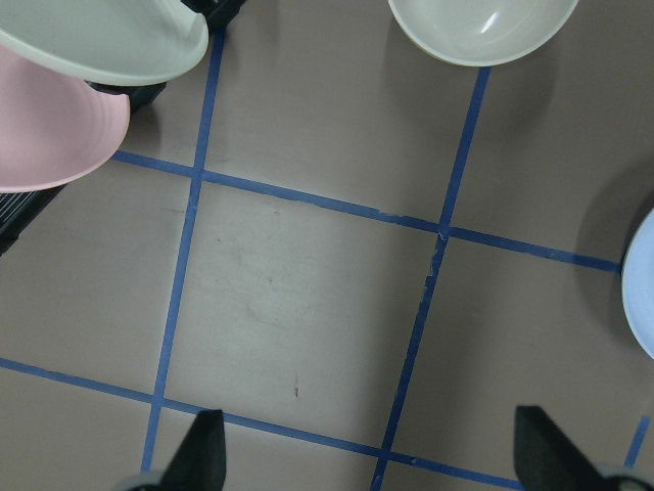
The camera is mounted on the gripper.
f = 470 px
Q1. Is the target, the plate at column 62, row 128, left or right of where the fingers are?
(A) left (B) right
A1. (A)

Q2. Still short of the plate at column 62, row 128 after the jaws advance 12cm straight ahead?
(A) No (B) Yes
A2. (B)

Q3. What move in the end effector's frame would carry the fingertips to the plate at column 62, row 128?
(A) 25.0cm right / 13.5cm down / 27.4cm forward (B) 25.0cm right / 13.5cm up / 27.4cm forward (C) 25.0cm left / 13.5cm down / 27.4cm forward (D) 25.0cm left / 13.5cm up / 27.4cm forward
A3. (D)

